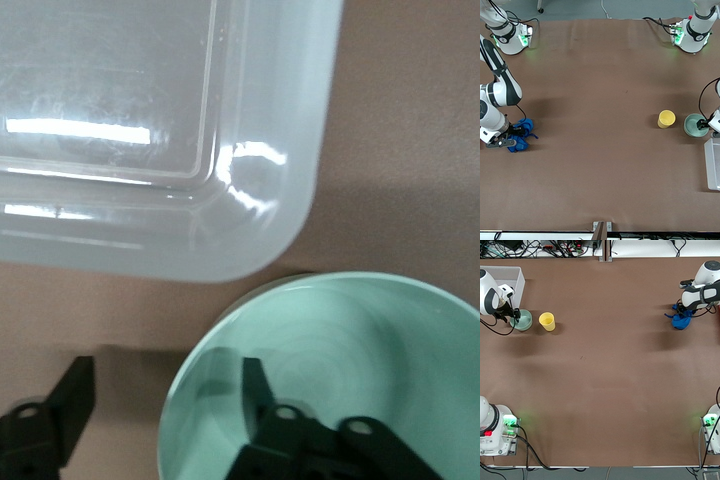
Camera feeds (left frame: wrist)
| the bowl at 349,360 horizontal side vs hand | right |
